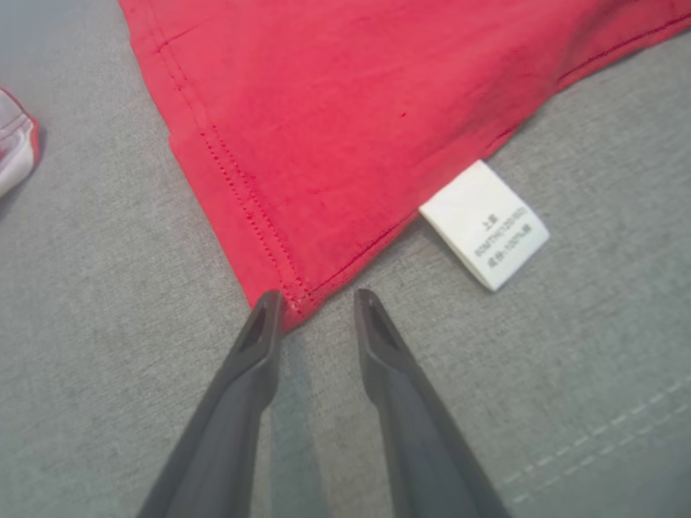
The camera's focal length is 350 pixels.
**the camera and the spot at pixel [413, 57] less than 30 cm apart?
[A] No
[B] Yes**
[B] Yes

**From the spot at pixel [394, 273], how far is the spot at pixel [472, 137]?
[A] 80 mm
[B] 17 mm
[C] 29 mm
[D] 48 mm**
[D] 48 mm

